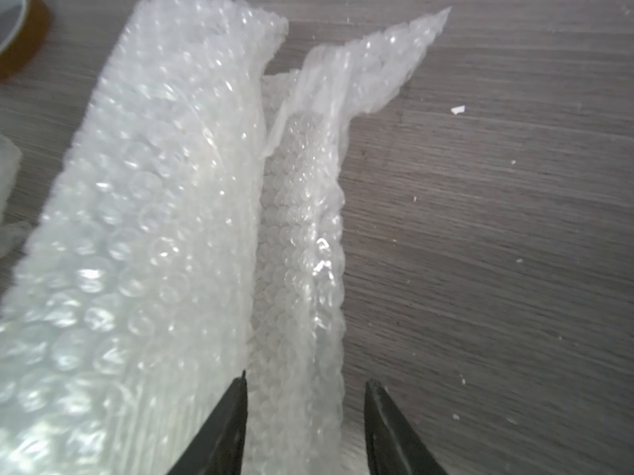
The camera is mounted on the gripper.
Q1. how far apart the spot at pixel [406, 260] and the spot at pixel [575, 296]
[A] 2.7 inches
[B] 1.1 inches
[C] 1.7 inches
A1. [A]

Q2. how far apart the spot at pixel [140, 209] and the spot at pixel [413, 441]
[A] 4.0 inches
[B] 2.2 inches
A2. [A]

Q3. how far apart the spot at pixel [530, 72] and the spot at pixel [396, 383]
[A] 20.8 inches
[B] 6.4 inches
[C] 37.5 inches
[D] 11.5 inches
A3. [B]

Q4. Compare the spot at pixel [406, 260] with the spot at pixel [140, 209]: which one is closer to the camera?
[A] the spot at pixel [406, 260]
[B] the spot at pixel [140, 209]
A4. [B]

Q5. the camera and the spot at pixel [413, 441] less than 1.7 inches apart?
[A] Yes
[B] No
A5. [B]

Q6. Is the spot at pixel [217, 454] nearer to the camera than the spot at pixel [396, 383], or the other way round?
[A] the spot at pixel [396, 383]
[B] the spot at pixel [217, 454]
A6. [B]

